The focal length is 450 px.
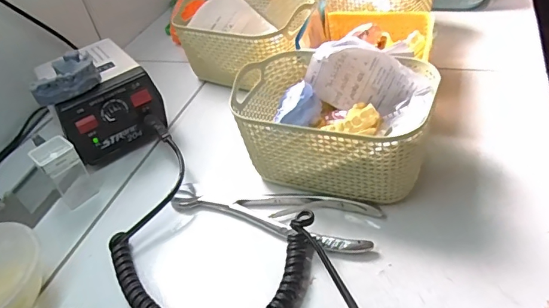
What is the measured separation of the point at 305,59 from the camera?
1.465 feet

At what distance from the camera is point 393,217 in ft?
1.224

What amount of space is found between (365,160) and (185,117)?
0.260 meters

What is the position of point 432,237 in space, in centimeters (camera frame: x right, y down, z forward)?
(12.4, 6.6, 35.2)

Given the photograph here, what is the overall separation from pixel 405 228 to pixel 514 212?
8.8 centimetres

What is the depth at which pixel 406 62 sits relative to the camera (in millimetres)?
401

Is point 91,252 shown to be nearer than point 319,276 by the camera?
No

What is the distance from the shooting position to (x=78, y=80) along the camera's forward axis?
1.437 feet

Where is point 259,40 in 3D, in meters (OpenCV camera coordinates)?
(-0.017, -0.124, 0.487)

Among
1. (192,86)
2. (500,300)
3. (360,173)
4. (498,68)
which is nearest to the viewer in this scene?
(500,300)

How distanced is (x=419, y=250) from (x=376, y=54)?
0.568 feet

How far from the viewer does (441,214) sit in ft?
1.203

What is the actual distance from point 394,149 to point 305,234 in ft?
0.312

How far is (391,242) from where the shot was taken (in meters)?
0.353

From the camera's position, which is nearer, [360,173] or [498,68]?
[360,173]

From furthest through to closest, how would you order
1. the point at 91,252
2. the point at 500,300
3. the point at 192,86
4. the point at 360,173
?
the point at 192,86, the point at 91,252, the point at 360,173, the point at 500,300

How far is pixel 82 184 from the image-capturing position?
458mm

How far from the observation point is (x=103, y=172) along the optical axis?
18.49 inches

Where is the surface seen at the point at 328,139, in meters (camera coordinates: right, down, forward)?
(0.042, -0.011, 0.344)

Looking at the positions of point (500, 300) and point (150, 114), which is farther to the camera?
point (150, 114)

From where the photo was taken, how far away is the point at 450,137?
433mm

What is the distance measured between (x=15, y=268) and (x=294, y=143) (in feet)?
0.779

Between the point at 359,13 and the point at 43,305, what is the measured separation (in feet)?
1.453
